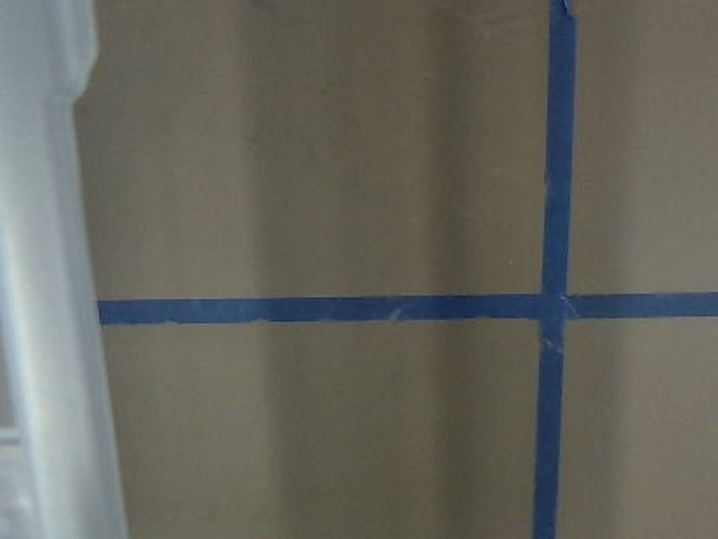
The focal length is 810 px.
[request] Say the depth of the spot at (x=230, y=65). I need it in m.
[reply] 0.294 m
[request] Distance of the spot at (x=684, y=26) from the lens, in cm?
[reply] 28.7 cm
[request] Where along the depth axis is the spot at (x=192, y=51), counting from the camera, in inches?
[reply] 11.6 in
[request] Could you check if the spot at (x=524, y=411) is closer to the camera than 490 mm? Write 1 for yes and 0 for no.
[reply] 1
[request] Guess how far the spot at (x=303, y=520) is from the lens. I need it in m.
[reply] 0.340 m
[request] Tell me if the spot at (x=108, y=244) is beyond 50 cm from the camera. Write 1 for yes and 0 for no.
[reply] 0
